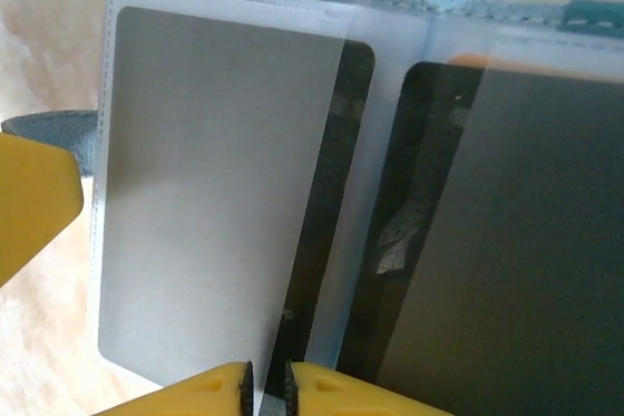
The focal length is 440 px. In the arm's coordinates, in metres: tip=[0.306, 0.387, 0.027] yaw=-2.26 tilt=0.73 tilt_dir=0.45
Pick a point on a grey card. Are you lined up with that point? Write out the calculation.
Grey card: at (202, 180)
Going straight down, the gripper lands at: (270, 383)
Gap right in the picture: about -0.016 m
Gap up in the picture: about 0.043 m
Picture right, in the arm's axes = (cos(yaw), sin(yaw)) = (cos(-2.26), sin(-2.26)) = (-0.636, -0.772)
Picture up, in the arm's axes = (-sin(yaw), cos(yaw)) = (0.772, -0.636)
Move = gap right * picture right + gap up * picture up = -0.016 * (-0.636, -0.772) + 0.043 * (0.772, -0.636) = (0.043, -0.015) m
Target = tip + move = (0.306, 0.387) + (0.043, -0.015) = (0.349, 0.372) m
Distance to move = sqrt(0.043^2 + (-0.015)^2) = 0.046 m
Lined up (within 0.02 m)? 0.046 >= 0.02, so no
